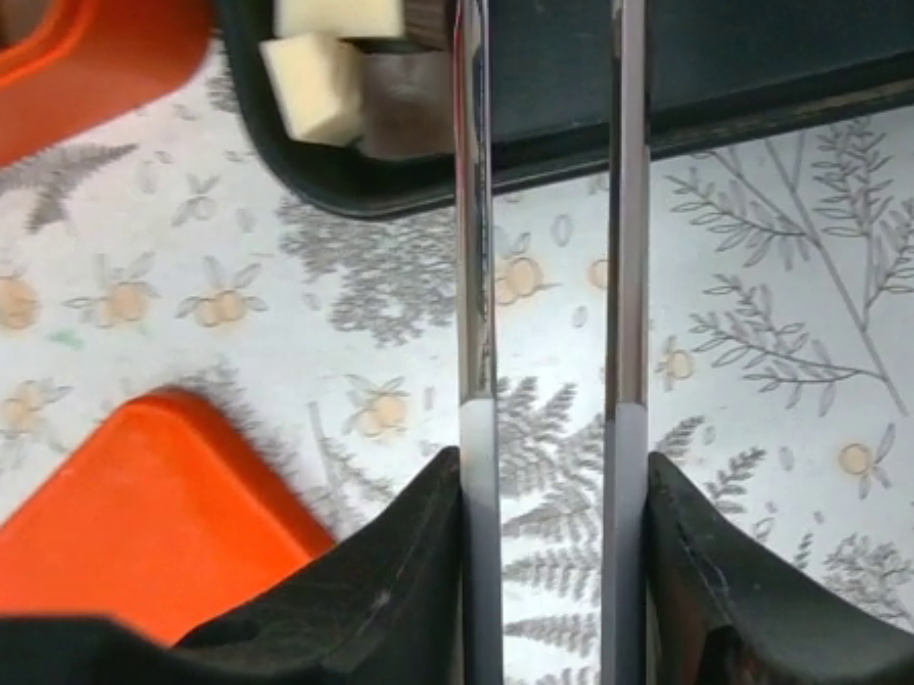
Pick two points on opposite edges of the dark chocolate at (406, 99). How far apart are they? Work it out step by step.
Real size ≈ 2.8 cm
Edge pixels: (406, 54), (406, 158)
Size in pixels = 158 − 54 = 104 px
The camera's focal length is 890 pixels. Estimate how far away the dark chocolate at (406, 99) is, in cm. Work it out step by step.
Distance = focal length × real size ÷ size in pixels = 890 × 2.8 ÷ 104 = 24.0 cm
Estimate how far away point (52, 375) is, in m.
0.29
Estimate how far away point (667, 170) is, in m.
0.25
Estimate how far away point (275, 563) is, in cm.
28.0
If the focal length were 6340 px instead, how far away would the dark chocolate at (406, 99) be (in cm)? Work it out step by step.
Distance = focal length × real size ÷ size in pixels = 6340 × 2.8 ÷ 104 = 170.7 cm
